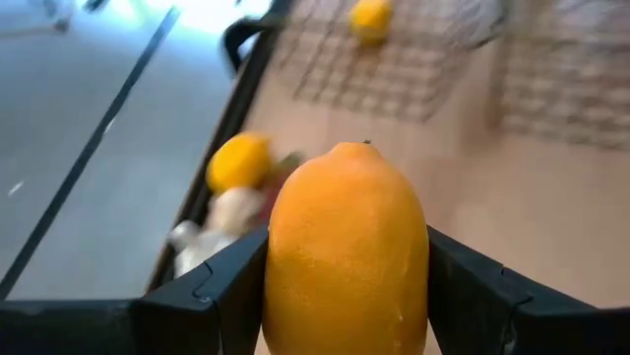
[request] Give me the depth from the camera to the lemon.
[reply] Roughly 3.0 inches from the viewpoint.
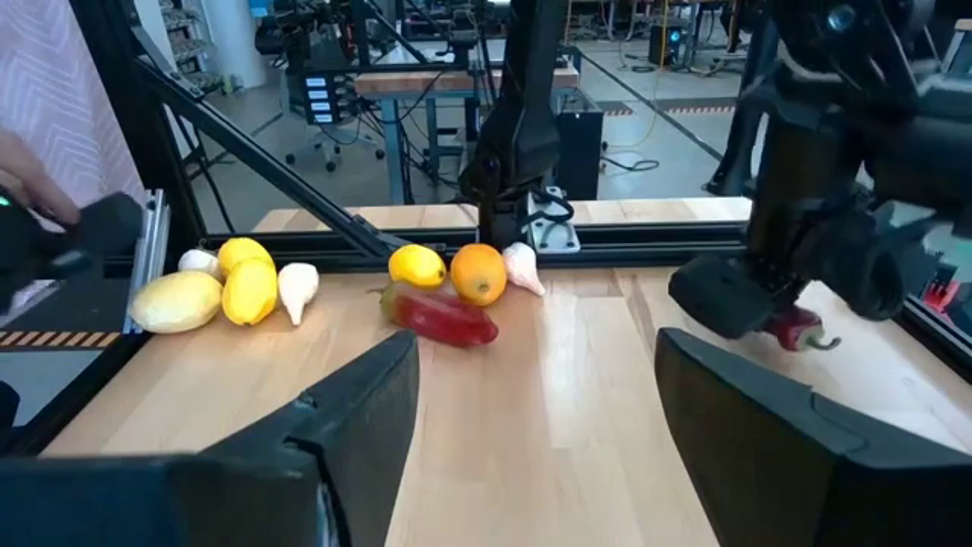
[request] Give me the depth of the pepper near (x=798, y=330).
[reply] Roughly 16.4 inches from the viewpoint.
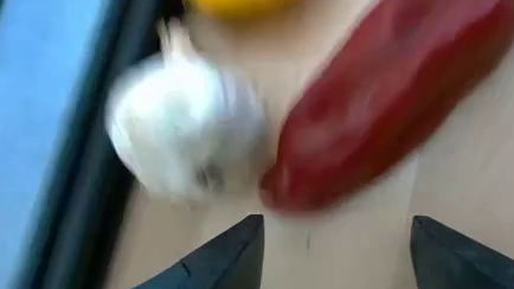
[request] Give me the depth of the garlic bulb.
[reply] Roughly 4.2 inches from the viewpoint.
